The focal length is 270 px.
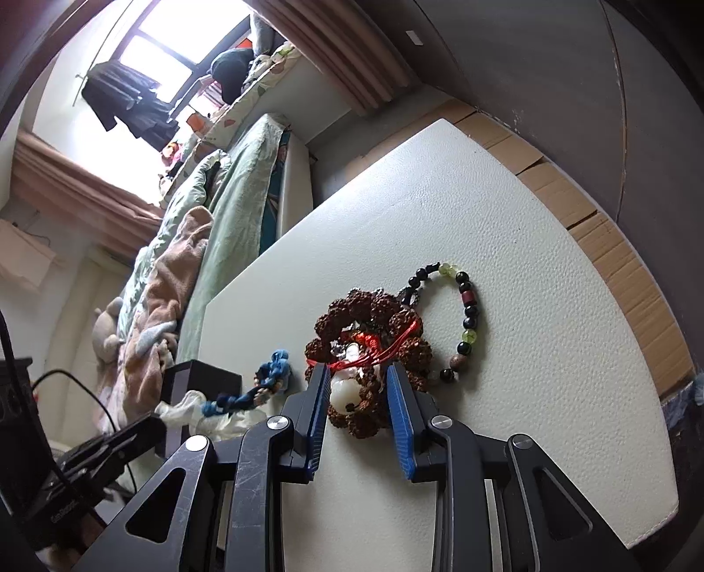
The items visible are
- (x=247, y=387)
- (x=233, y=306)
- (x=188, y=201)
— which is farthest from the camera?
(x=188, y=201)

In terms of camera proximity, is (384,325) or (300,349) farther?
(300,349)

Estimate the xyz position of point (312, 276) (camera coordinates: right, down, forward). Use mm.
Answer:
(-41, -24, 250)

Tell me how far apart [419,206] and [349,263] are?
75 millimetres

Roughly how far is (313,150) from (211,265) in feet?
4.574

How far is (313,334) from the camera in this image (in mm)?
217

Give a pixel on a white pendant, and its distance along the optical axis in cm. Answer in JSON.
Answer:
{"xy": [346, 392], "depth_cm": 13.3}

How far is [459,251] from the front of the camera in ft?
0.528

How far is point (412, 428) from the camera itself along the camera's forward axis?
0.240 ft

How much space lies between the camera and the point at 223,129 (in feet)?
4.261

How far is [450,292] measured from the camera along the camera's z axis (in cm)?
15.6

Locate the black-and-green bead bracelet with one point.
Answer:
(467, 308)

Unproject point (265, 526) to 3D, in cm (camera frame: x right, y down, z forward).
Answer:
(-1.8, 4.6, 3.9)

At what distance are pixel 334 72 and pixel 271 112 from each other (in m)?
0.477

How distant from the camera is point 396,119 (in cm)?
117.7

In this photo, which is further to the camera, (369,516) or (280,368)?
(280,368)

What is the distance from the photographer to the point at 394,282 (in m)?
0.186

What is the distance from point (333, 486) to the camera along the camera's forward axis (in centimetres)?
14.7

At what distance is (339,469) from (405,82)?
5.682 ft

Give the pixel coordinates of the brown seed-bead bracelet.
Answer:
[365,317]

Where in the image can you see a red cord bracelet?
(374, 346)
